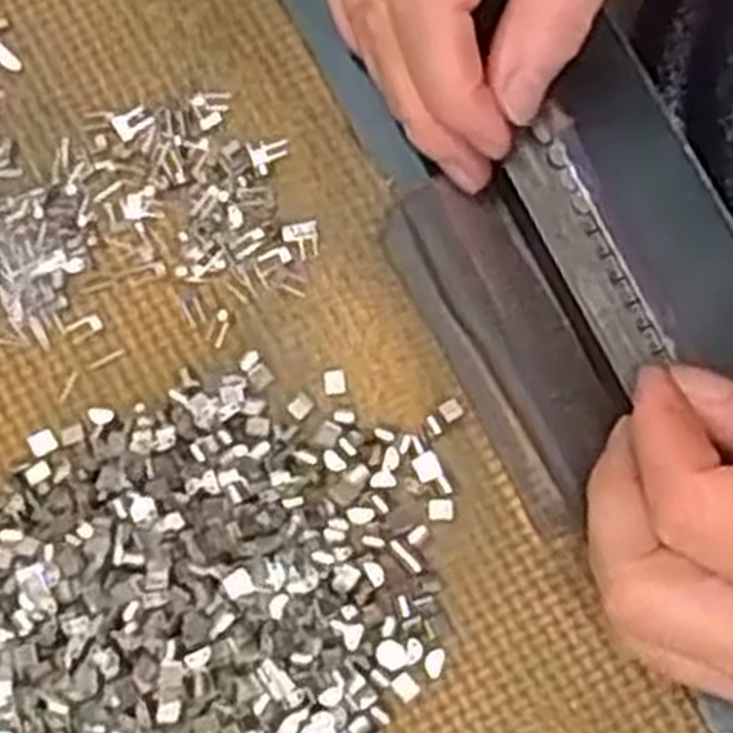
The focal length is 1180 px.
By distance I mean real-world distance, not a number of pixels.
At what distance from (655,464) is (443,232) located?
3.97 inches

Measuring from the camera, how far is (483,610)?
1.007 ft

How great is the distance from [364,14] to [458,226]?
0.200 feet

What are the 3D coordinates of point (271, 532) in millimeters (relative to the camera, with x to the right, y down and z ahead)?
(-24, 44, 311)

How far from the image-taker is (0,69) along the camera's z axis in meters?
0.347

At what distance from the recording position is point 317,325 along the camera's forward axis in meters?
0.328

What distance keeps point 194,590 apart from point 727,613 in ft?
0.434

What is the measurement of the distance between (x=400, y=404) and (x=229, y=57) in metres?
0.112

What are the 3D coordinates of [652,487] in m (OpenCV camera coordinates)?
(0.063, 0.027, 0.253)

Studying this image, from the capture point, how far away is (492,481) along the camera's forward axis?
313 millimetres

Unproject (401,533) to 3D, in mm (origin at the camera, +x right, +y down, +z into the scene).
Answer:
(10, 44, 311)

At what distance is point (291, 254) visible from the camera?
0.330 meters

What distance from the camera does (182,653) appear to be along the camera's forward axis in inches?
11.57

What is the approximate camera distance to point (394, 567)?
30.9 cm

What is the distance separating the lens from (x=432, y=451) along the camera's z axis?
12.38 inches

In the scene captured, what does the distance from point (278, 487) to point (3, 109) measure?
5.31 inches

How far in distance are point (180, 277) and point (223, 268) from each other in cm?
1.2

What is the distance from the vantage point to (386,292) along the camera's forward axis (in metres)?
0.327
